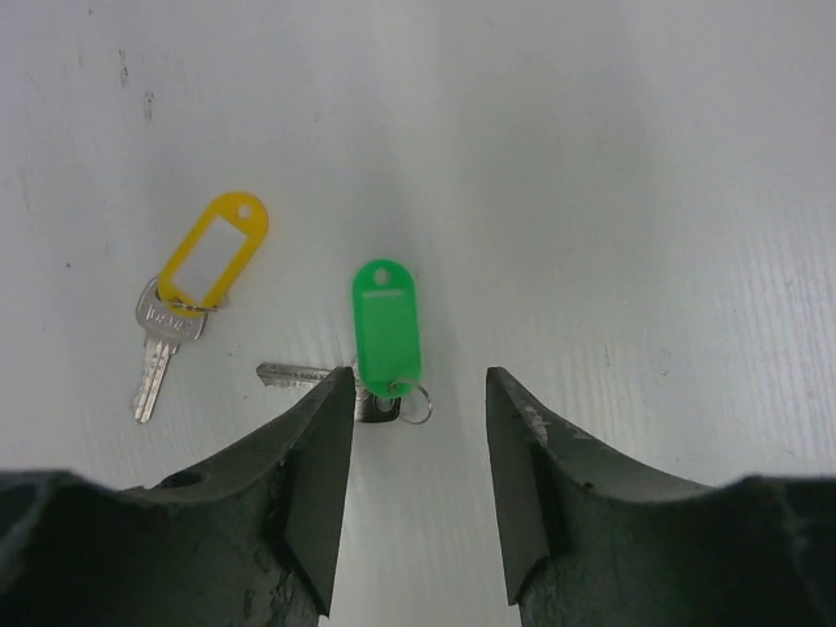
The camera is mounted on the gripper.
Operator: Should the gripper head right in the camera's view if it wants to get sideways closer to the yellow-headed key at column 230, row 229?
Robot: no
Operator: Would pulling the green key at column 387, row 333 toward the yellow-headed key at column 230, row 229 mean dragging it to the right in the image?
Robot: no
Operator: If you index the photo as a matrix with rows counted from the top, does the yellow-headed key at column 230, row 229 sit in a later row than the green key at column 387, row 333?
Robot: no
